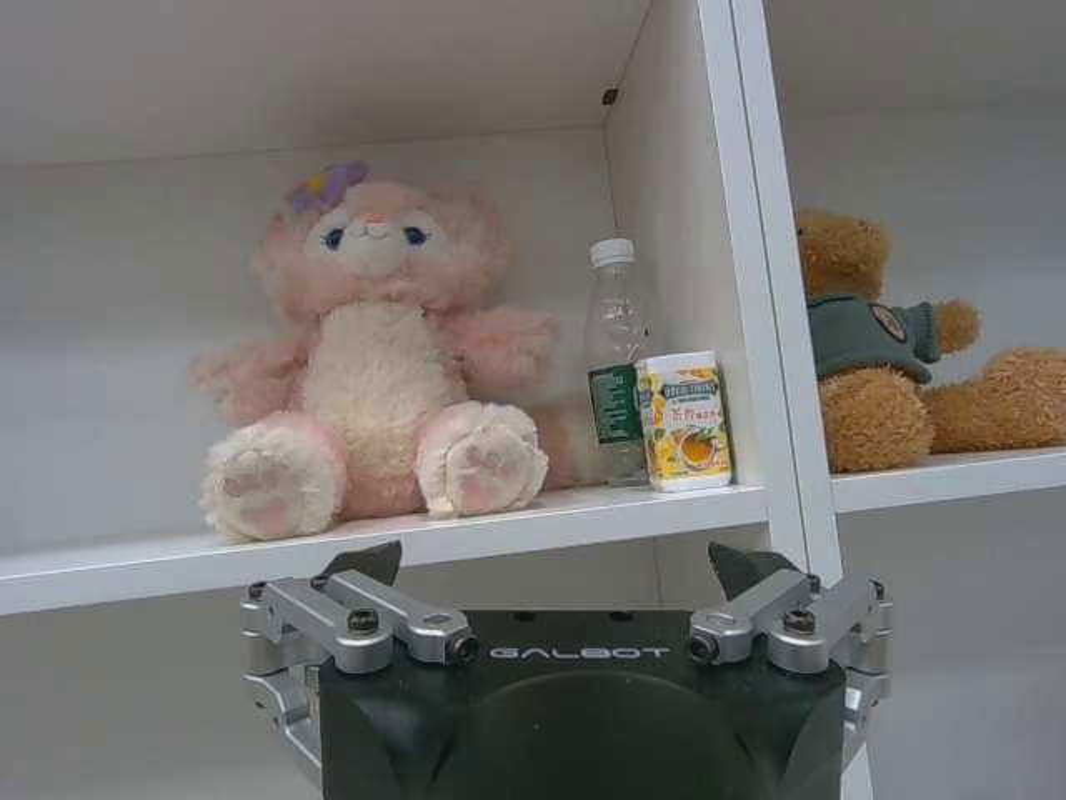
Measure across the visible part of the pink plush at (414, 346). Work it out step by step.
Physical size ~ 24.7 cm
Endpoints: (192, 369), (555, 332)
Size in the image = sqrt((555 - 192)**2 + (369 - 332)**2) = 365 px
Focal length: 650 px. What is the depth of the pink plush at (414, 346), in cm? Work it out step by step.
Distance from the camera = focal length * physical size / size in the image = 650 * 24.7 / 365 = 44.0 cm
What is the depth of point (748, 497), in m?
0.344
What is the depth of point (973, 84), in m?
0.597
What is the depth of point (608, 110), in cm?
57.8
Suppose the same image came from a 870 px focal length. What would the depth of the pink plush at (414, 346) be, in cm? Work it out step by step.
Distance from the camera = focal length * physical size / size in the image = 870 * 24.7 / 365 = 58.9 cm
